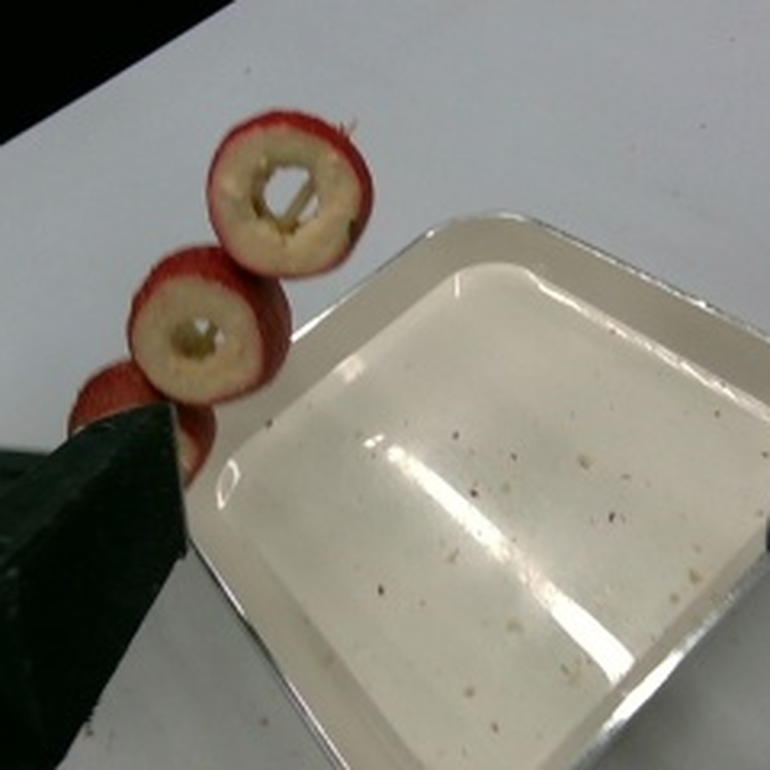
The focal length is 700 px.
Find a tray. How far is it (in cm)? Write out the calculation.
Location: (482, 492)
Endpoints: (299, 704), (670, 290)
Size in the image = √((670 − 299)² + (704 − 290)²) = 556 px
True size ≈ 15.0 cm
Depth = focal length × true size ÷ size in the image = 700 × 15.0 ÷ 556 = 18.9 cm
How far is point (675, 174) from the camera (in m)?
0.260
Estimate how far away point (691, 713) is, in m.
0.154
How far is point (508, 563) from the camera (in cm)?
18.3
